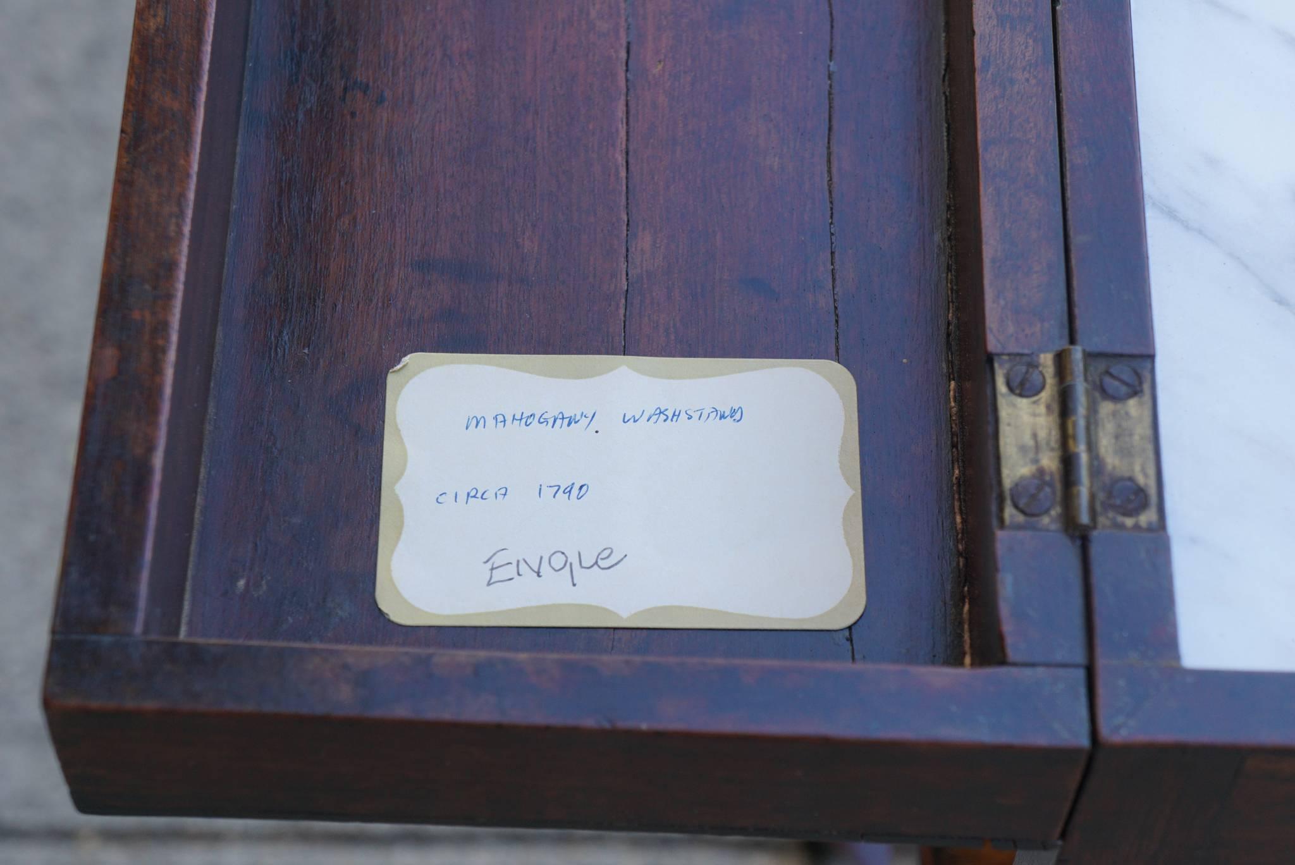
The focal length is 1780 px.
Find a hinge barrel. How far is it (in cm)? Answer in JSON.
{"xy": [1076, 441], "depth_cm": 32.6}
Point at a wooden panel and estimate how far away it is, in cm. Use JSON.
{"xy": [568, 740], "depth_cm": 31.5}
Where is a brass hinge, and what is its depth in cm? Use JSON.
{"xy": [1076, 442], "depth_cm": 32.6}
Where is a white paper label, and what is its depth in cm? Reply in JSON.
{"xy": [622, 495], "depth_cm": 35.3}
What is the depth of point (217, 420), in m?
0.353
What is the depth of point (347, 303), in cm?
36.5
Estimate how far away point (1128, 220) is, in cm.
34.1
